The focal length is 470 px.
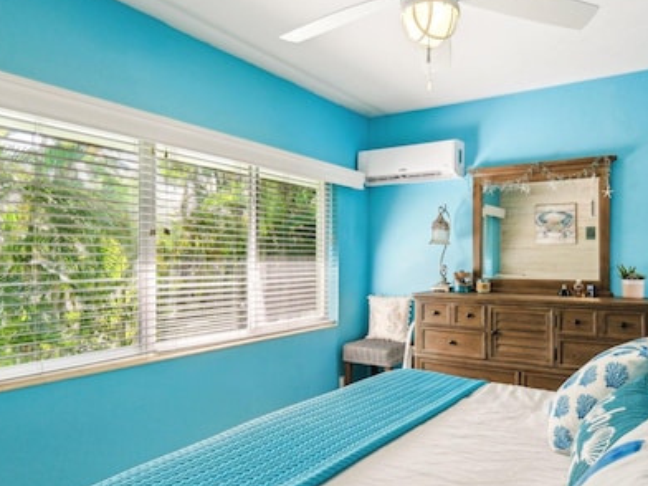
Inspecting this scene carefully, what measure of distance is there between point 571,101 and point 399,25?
1502 millimetres

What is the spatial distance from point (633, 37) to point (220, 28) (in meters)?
2.37

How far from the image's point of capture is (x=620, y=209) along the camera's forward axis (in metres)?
3.02

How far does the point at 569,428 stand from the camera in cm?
132

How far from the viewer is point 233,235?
10.6 ft

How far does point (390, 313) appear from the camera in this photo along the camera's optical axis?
3.92m

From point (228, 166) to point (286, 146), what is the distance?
50 cm

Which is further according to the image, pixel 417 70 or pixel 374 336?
pixel 374 336

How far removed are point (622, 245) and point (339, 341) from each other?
7.53 feet

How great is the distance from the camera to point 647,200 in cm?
291

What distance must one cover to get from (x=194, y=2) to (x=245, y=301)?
5.76ft

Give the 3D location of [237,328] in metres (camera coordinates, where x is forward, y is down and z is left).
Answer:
(3.23, 0.58, 0.55)

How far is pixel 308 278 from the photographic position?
3774 mm

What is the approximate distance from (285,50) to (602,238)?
247cm

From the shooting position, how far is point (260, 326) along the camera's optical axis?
338 centimetres

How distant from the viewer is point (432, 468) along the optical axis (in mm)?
1293

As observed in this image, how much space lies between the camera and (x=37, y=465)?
7.37 feet

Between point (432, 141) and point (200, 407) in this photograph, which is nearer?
point (200, 407)

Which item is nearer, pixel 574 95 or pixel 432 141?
pixel 574 95

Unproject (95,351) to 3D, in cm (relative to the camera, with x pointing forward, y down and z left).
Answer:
(256, 56, 113)

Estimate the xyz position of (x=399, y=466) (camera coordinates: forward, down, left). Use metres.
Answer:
(1.33, 0.66, -0.23)

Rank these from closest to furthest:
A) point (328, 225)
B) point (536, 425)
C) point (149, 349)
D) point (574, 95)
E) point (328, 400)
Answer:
point (536, 425) < point (328, 400) < point (149, 349) < point (574, 95) < point (328, 225)

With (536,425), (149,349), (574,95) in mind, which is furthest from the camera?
(574,95)
